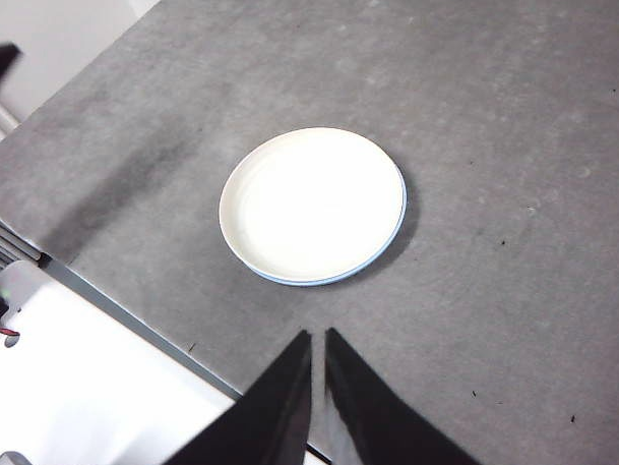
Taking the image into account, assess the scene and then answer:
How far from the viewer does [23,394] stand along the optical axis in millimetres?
484

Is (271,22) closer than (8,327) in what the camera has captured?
No

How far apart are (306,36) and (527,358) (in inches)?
21.77

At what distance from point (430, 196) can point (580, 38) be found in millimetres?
297

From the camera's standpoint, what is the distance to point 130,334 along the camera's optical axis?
0.494 meters

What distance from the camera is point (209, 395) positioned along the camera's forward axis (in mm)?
437

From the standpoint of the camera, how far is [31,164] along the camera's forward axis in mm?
698

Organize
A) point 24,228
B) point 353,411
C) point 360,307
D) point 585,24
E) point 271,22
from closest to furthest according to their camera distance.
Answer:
point 353,411 < point 360,307 < point 585,24 < point 24,228 < point 271,22

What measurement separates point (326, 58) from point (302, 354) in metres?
0.630

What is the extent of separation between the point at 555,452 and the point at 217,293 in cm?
34.1

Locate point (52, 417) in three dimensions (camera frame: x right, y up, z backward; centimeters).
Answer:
(-25.7, -18.5, -46.3)

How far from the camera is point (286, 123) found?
61.6 centimetres

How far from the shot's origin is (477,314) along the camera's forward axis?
0.415 metres

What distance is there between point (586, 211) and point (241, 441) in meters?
0.467

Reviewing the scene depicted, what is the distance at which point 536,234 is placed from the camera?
44.2 centimetres

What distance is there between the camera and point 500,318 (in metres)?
0.409

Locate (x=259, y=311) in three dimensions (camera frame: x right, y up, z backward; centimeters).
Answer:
(-5.1, -8.2, -47.4)

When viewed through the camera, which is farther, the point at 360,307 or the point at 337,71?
the point at 337,71

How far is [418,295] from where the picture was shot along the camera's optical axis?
0.439 m

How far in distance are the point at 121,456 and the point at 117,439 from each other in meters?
0.017

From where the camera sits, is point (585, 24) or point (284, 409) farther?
point (585, 24)

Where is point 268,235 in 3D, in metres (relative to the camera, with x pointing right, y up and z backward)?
(-0.045, -0.003, -0.510)

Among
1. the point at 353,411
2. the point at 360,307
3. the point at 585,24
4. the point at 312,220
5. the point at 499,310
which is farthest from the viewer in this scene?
the point at 585,24
